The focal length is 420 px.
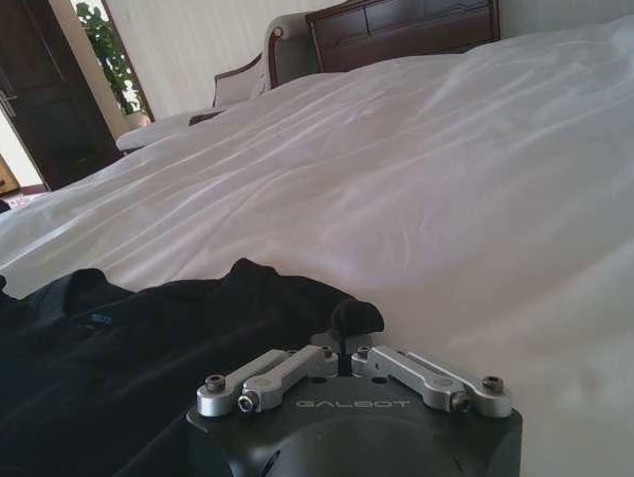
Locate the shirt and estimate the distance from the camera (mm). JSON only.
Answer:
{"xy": [144, 370], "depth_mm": 226}

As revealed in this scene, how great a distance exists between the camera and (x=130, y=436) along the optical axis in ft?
0.626

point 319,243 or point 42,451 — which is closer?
point 42,451

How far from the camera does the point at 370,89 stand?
2.727ft

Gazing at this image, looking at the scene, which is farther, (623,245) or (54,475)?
(623,245)

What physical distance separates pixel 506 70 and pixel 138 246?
0.649m

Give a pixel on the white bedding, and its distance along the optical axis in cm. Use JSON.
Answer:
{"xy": [462, 179], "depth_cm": 34.8}

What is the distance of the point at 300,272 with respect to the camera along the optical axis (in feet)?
0.944

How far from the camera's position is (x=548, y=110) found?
0.458 m

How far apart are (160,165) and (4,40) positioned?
174.26 inches

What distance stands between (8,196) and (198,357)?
510.4 cm

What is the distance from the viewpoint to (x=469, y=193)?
326mm

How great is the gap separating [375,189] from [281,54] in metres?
2.616

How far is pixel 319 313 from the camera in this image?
23.7cm

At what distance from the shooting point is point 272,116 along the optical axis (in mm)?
911

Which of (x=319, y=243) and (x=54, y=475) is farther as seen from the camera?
(x=319, y=243)

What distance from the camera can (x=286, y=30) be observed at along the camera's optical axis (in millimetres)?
2588

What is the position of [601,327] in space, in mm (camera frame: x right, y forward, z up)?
(136, 194, -42)

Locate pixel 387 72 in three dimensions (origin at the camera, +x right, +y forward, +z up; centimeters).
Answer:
(16.9, 99.0, 39.5)
